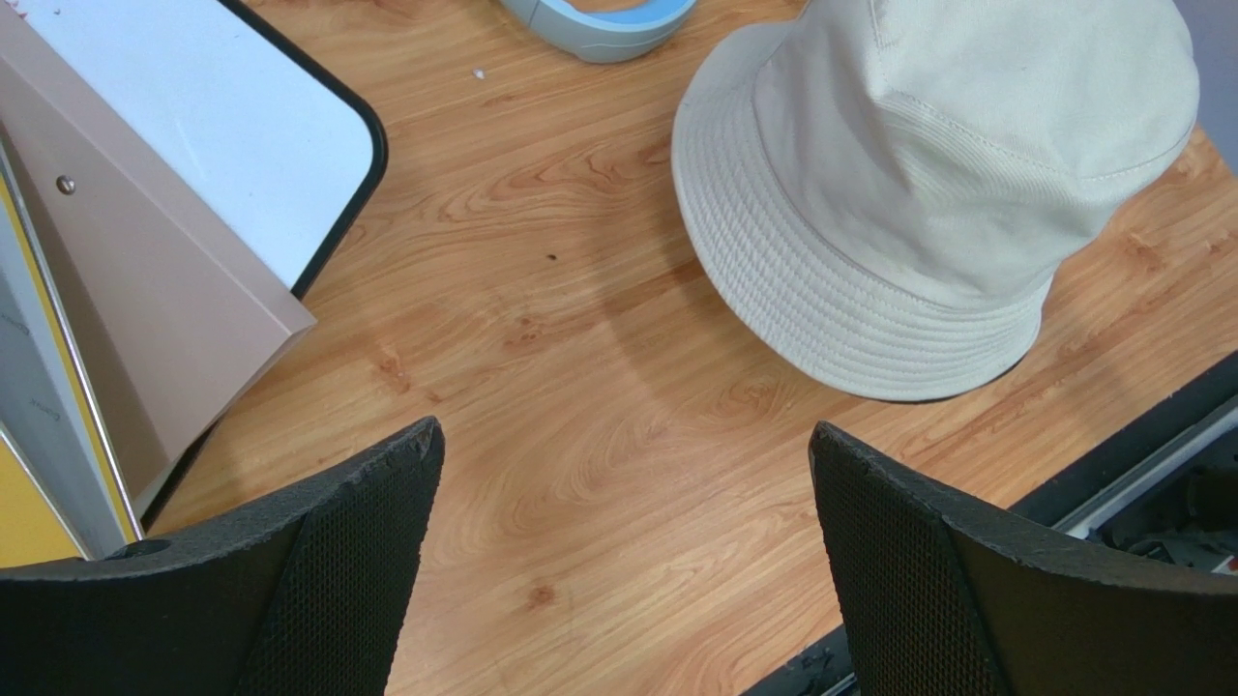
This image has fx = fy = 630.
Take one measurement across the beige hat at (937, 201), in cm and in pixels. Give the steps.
Actual size ≈ 20.6 cm
Edges: (678, 201), (1125, 201)
Apparent size = 1125 - 678 = 447 px
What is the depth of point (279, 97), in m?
0.275
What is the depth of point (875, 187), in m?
0.281
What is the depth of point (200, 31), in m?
0.269
